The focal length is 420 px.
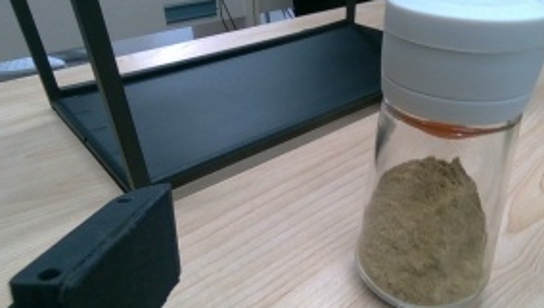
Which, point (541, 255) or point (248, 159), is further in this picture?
point (248, 159)

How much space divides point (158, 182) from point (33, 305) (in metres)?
0.228

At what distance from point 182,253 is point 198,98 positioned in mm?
198

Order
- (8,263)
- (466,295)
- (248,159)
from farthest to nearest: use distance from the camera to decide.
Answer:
1. (248,159)
2. (8,263)
3. (466,295)

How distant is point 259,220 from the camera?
0.263m

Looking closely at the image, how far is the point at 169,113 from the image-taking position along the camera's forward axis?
385 millimetres

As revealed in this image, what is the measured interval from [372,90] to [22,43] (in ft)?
4.692

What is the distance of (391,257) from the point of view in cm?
18.3

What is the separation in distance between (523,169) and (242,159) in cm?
21.5

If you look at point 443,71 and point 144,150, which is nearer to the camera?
point 443,71

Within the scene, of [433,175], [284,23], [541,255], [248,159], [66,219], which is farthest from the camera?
[284,23]

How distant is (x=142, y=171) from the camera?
0.262 meters

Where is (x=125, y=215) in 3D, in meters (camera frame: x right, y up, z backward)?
(-0.027, -0.012, -0.081)

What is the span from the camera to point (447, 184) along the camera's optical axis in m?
0.155

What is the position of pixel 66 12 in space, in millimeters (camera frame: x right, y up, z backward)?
(-675, 467, -1482)

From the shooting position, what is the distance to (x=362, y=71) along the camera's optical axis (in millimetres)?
451

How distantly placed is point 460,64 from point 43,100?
0.425 m

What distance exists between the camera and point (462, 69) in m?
0.131

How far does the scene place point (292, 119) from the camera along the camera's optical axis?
0.363 m

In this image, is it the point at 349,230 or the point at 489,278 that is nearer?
the point at 489,278

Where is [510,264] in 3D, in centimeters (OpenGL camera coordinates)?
(13.4, -6.2, -21.7)

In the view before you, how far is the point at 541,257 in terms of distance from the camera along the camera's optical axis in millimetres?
220

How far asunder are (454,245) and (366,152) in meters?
0.166
